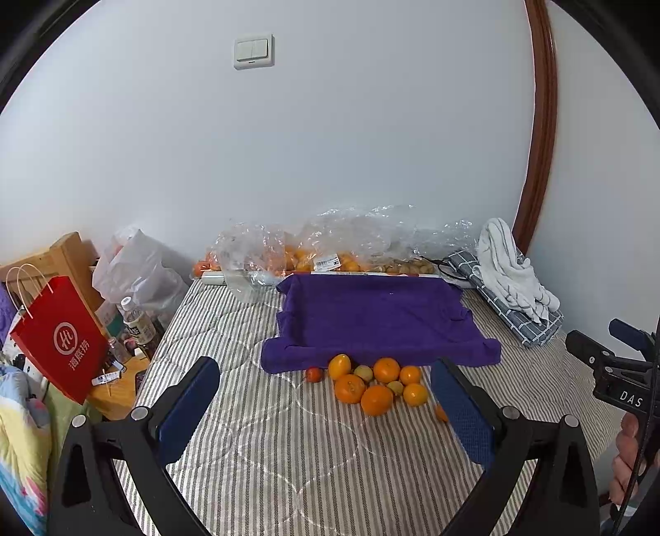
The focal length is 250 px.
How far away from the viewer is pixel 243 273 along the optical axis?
0.522 metres

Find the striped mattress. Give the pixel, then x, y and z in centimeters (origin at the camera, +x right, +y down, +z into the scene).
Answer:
[256,445], at (-8.5, 19.2, 25.3)

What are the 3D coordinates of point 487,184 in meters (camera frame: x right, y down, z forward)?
(0.457, -0.292, 0.579)

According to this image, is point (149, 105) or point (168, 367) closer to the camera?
point (168, 367)

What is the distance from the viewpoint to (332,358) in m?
0.357

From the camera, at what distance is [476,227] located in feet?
2.141

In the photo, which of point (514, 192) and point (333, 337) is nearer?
point (333, 337)

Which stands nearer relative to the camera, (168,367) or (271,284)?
(168,367)

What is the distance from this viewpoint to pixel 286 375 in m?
0.354

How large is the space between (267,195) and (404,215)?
32.7 cm

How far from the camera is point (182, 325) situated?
42.3 cm

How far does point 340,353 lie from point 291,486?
7.74 inches

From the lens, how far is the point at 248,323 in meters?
0.442

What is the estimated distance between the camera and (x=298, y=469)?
233 mm

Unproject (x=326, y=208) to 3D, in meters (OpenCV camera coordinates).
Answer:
(-0.001, -0.191, 0.602)

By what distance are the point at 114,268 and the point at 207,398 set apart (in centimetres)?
55.5

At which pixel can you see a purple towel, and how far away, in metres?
[371,318], 0.463 metres

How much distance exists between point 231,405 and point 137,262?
413mm

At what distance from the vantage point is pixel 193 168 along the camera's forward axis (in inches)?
20.11
